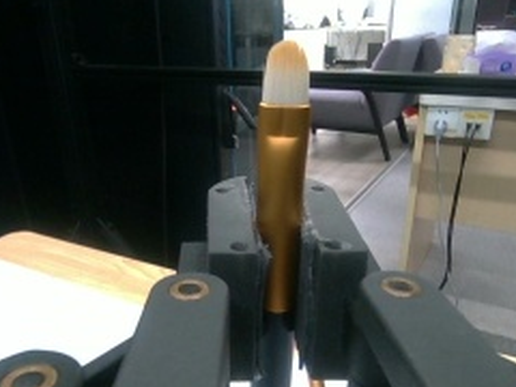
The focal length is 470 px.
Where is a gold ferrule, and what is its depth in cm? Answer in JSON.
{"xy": [282, 121], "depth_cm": 9.5}
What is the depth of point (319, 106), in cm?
328.0
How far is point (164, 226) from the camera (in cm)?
152.6
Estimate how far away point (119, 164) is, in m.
1.498
